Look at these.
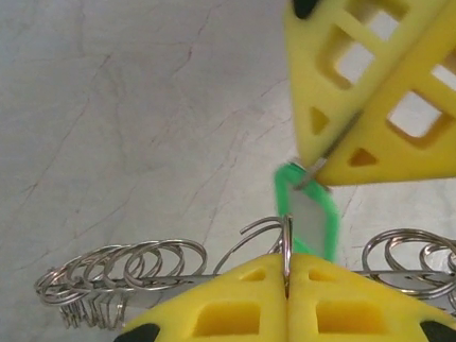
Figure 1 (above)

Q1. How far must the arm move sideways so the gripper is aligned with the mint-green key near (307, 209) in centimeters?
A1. right: 0.5 cm

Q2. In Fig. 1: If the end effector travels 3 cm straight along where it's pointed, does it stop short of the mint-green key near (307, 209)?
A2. no

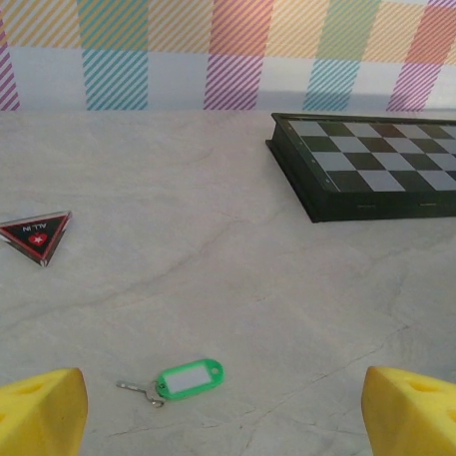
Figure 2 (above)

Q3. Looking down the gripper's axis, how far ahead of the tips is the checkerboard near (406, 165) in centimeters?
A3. 38.8 cm

